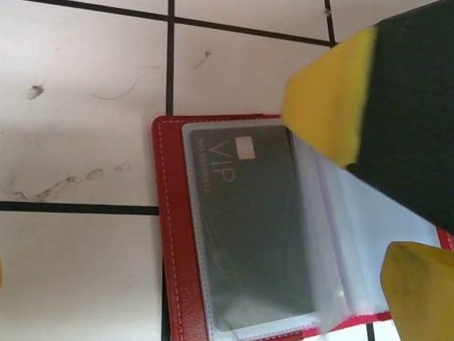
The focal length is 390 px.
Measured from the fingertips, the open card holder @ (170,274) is 77 millimeters away.
